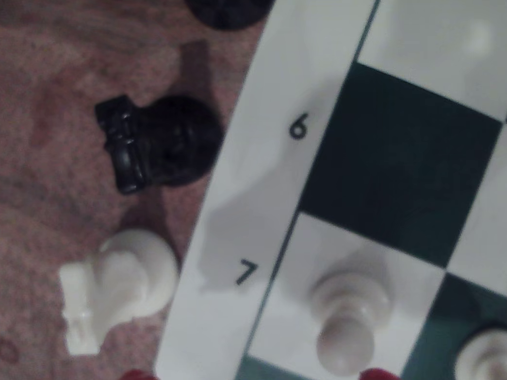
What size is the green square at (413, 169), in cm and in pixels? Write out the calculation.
True size ~ 3.7 cm
Edges: (325, 135), (475, 194)
Apparent size = sqrt((475 - 325)**2 + (194 - 135)**2) = 161 px
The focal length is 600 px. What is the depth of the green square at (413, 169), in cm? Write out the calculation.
Distance = focal length * true size / apparent size = 600 * 3.7 / 161 = 13.8 cm
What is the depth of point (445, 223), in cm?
13.4
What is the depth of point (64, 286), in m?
0.110
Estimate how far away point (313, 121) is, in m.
0.132
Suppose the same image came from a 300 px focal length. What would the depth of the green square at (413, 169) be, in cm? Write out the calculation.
Distance = focal length * true size / apparent size = 300 * 3.7 / 161 = 6.9 cm
